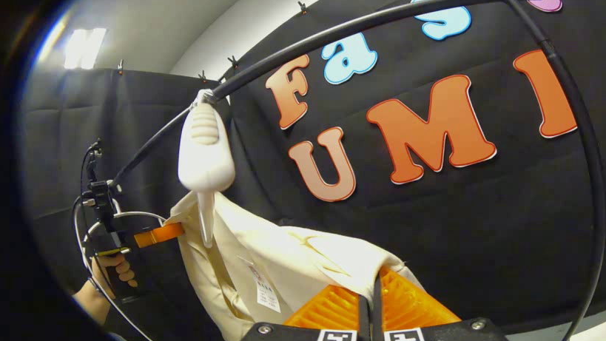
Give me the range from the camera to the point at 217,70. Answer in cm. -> 136.9 cm
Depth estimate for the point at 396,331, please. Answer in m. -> 0.067 m
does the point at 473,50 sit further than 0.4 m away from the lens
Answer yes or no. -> Yes
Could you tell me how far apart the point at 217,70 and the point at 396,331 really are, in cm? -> 165.6 cm
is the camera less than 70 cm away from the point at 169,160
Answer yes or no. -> No
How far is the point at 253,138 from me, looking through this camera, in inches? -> 48.9 in
